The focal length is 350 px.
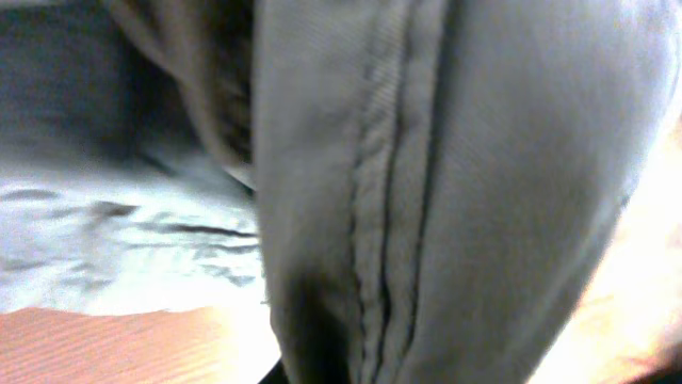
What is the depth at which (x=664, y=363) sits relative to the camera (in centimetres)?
34.6

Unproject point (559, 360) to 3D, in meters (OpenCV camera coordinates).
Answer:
(0.194, 0.150, 0.307)

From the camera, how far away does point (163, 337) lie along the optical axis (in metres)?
0.210

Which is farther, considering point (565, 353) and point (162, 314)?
point (565, 353)

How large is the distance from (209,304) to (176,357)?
4.7 centimetres

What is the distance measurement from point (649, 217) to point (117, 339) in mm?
383

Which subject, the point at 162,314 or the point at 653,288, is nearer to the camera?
the point at 162,314

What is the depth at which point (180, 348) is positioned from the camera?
21.5 cm

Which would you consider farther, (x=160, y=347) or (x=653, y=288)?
(x=653, y=288)

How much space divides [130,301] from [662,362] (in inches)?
18.75

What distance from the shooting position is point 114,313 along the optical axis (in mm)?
193

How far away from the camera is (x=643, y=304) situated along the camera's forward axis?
30.4cm

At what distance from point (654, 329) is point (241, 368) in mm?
371

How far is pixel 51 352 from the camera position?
198mm

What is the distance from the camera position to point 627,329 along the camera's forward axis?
0.312m

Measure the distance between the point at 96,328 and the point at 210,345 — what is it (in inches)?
2.54

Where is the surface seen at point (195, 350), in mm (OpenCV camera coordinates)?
(-94, 101, 219)

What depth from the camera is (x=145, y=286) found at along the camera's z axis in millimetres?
190

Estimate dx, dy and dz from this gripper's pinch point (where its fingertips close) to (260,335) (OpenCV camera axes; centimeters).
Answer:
(-5.3, 6.0, 13.0)

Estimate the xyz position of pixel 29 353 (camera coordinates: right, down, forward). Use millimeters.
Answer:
(-178, 91, 195)

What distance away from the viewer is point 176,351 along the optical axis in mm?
216

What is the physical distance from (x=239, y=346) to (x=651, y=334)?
37.3 centimetres

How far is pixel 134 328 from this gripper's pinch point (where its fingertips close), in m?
0.170

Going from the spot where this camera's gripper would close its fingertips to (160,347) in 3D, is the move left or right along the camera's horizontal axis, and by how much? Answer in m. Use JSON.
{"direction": "left", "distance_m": 0.112}
